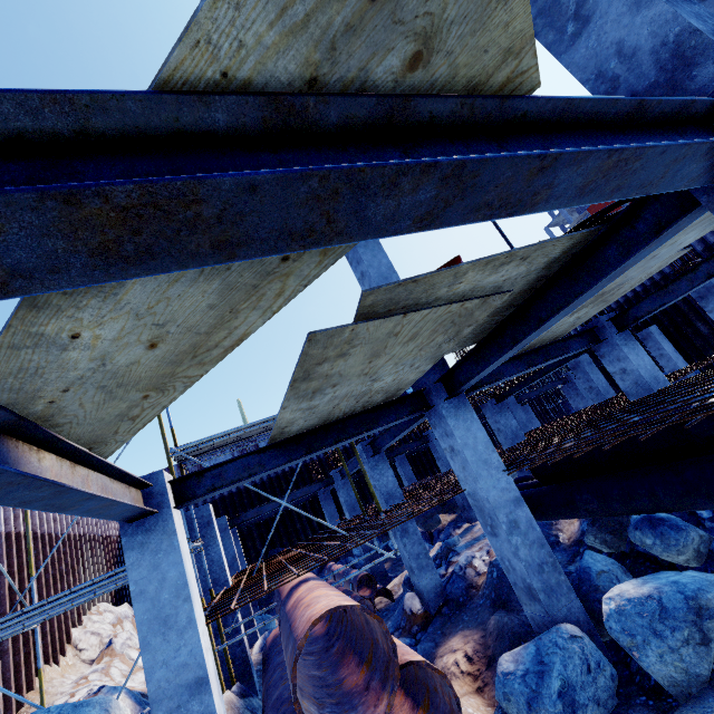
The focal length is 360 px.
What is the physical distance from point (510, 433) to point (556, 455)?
308 inches

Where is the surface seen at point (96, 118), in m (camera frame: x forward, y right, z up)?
(1.01, -0.74, 0.67)

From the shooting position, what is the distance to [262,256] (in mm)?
1248

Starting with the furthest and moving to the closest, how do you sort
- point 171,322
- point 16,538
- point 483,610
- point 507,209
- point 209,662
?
point 16,538 → point 483,610 → point 209,662 → point 171,322 → point 507,209

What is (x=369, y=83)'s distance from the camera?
1258 mm

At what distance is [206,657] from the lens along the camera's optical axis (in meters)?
4.26

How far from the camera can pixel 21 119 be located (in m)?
0.95

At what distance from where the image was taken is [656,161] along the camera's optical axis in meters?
1.80

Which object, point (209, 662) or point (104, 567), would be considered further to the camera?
point (104, 567)

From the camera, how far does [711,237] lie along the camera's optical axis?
51.0ft

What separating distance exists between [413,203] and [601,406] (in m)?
12.2

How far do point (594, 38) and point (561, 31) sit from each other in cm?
34

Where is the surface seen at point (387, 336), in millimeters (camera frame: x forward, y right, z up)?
(3510, 302, 203)

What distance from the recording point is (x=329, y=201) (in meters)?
1.15

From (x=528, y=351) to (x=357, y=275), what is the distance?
405cm

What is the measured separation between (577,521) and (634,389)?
3629mm

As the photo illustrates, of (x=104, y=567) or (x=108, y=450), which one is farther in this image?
(x=104, y=567)

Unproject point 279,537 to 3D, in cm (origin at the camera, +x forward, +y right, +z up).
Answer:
(2225, -483, -1123)

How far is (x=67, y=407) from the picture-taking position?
230cm

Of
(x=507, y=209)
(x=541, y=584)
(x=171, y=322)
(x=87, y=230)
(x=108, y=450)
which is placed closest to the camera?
(x=87, y=230)

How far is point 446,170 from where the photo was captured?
1.24m

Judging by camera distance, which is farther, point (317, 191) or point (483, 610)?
point (483, 610)

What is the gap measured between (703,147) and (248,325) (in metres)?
2.71
